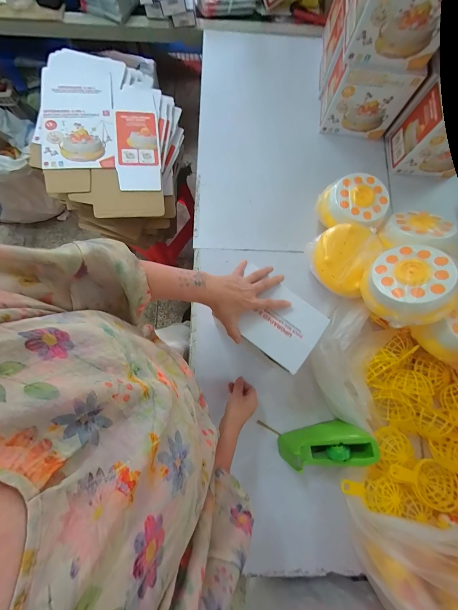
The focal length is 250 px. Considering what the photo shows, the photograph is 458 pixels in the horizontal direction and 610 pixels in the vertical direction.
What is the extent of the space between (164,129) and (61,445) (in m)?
0.897

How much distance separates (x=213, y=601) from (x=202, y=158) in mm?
1132

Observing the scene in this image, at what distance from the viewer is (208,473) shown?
11.99 inches

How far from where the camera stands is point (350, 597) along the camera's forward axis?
559mm

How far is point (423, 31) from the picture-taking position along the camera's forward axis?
19.53 inches

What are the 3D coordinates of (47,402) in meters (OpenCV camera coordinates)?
(-0.135, 0.072, 0.185)

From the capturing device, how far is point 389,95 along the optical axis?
62.2 centimetres

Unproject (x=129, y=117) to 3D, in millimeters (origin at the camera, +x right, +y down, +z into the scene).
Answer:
(-294, -557, 741)

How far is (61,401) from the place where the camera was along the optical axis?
19.2 cm

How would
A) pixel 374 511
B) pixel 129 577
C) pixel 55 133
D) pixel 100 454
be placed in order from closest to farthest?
pixel 129 577 → pixel 100 454 → pixel 374 511 → pixel 55 133

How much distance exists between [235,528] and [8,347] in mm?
365

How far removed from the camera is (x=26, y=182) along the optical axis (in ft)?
3.831

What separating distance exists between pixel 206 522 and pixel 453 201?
3.272ft

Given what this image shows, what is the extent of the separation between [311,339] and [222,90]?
0.877 m

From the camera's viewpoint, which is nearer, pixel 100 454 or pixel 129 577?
pixel 129 577

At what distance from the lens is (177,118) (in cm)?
83.0

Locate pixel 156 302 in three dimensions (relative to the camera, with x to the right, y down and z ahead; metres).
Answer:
(-0.415, -0.014, 1.438)

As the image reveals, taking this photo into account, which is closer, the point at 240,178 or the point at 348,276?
the point at 348,276

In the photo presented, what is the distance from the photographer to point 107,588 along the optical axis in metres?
0.158

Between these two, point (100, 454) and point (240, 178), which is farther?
point (240, 178)

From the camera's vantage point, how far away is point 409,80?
0.583 meters

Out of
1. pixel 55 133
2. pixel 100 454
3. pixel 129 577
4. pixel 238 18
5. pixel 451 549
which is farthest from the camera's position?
pixel 238 18

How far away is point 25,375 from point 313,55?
3.673 ft
